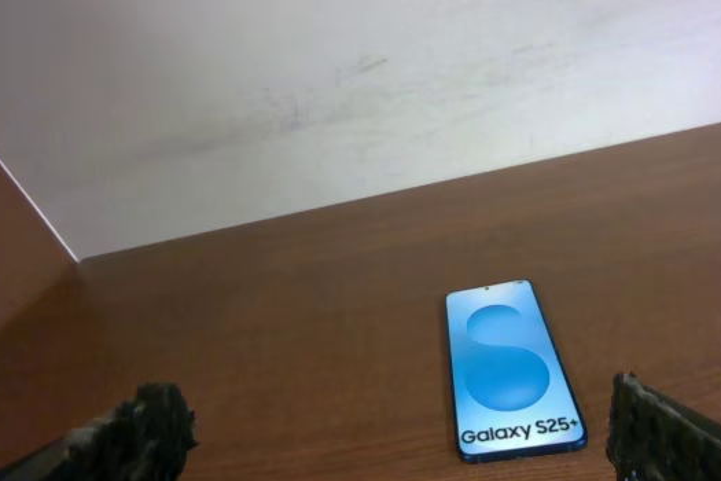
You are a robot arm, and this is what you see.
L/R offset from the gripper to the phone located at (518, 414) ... 0.073 m right
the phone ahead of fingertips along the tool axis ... 0.133 m
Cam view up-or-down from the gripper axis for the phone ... down
